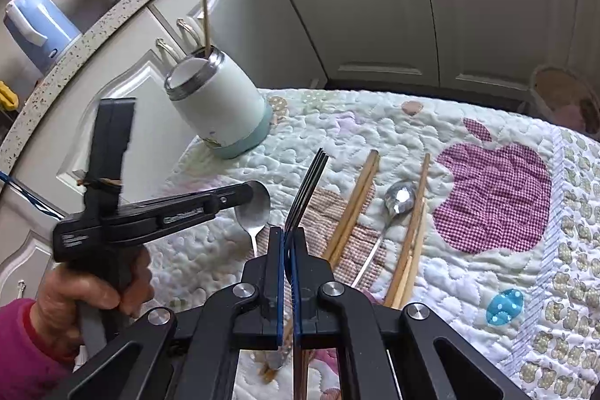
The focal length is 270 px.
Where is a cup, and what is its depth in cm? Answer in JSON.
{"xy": [220, 105], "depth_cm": 30.6}
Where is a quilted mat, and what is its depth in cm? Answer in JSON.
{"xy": [497, 189], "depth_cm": 18.8}
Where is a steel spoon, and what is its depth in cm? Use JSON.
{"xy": [255, 206], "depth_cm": 26.6}
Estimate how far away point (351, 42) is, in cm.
86.0
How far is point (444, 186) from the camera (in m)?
0.216
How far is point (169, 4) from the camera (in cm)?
48.9
